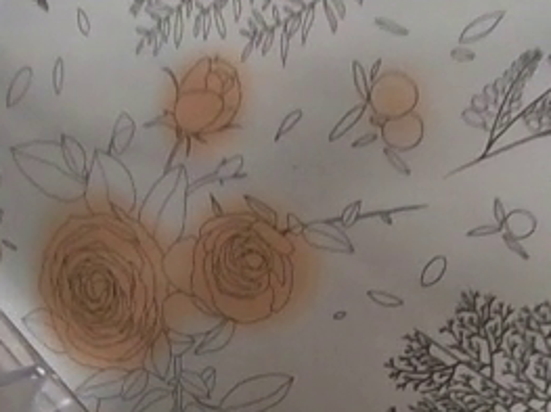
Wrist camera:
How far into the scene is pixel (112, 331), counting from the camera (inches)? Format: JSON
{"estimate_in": 8.2}
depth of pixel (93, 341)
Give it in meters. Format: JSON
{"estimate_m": 0.211}
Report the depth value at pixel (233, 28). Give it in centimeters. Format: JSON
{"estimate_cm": 18.6}
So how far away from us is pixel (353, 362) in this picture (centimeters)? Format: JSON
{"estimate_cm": 18.2}
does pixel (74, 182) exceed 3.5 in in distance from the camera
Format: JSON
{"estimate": true}
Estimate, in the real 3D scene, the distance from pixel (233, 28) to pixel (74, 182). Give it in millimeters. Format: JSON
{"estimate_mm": 59}
